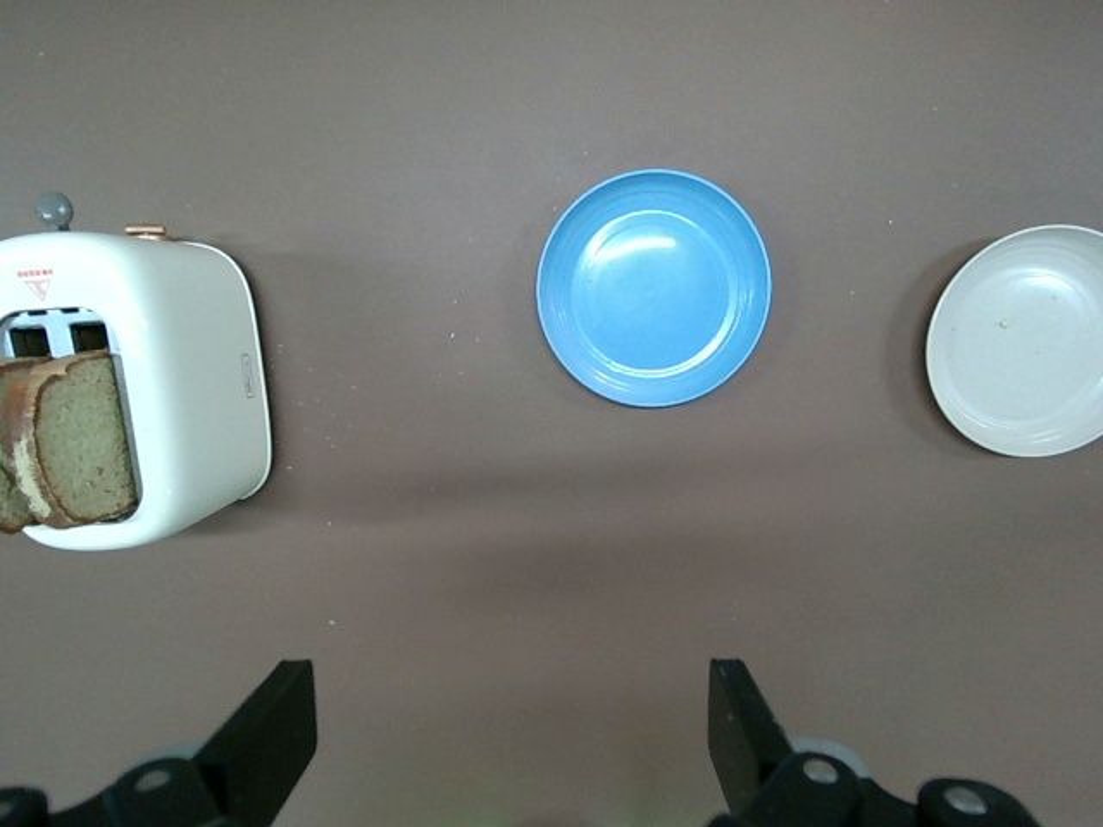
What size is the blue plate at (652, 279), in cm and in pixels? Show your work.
Real span: about 19.8 cm
Opposite edges: (570, 372), (737, 205)
Apparent span = sqrt((737 - 570)^2 + (372 - 205)^2) = 236 px
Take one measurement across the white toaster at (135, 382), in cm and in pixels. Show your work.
Real span: about 21.3 cm
Opposite edges: (117, 237), (155, 540)
Apparent span = sqrt((155 - 117)^2 + (540 - 237)^2) = 305 px
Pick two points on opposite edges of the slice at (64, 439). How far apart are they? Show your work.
Real span: about 10.4 cm
Opposite edges: (49, 362), (81, 525)
Apparent span = sqrt((81 - 49)^2 + (525 - 362)^2) = 166 px
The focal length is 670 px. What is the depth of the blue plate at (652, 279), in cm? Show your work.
Depth = focal length * real span / apparent span = 670 * 19.8 / 236 = 56.2 cm
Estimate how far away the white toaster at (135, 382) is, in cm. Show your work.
Depth = focal length * real span / apparent span = 670 * 21.3 / 305 = 46.8 cm
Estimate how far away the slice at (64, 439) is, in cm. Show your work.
Depth = focal length * real span / apparent span = 670 * 10.4 / 166 = 42.0 cm
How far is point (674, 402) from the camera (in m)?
0.586
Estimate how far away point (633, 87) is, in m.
0.560
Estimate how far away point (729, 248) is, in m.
0.570
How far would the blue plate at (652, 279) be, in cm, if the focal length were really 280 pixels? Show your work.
Depth = focal length * real span / apparent span = 280 * 19.8 / 236 = 23.5 cm
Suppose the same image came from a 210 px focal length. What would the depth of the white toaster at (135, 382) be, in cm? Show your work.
Depth = focal length * real span / apparent span = 210 * 21.3 / 305 = 14.7 cm
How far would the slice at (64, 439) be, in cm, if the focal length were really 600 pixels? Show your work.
Depth = focal length * real span / apparent span = 600 * 10.4 / 166 = 37.6 cm
